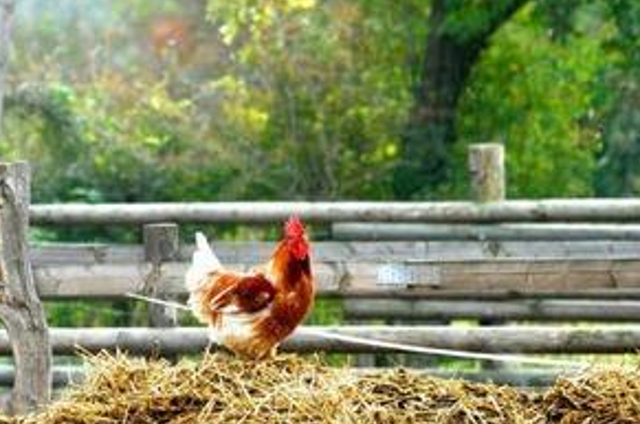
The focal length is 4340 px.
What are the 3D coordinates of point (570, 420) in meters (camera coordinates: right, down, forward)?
(0.80, 0.67, 13.88)

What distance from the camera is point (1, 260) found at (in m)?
16.0

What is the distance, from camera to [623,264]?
15.7 meters

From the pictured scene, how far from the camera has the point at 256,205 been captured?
2264 centimetres

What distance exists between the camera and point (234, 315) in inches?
580

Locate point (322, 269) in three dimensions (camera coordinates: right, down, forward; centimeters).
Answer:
(1, 22, 1676)

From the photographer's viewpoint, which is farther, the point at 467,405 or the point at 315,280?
the point at 315,280

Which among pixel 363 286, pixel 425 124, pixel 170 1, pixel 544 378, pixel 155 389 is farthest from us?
pixel 170 1

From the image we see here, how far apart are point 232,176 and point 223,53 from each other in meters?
22.1

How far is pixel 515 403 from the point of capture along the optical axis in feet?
46.5

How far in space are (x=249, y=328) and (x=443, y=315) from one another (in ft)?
36.0

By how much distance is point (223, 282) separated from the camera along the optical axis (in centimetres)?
1501

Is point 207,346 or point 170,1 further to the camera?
point 170,1

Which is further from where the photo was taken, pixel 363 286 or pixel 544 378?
pixel 544 378

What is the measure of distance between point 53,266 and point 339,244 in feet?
16.2

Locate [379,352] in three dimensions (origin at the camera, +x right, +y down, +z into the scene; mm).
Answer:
(271, 643, 19813)

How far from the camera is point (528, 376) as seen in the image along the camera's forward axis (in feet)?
64.3

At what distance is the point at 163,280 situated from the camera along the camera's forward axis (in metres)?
17.3

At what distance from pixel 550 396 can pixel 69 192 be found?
21.7m

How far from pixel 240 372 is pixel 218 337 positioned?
2.91ft

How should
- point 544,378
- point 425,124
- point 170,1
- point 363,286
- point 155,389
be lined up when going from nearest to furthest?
point 155,389 < point 363,286 < point 544,378 < point 425,124 < point 170,1

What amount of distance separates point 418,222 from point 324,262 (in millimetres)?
5934

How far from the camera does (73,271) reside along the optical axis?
55.8 feet
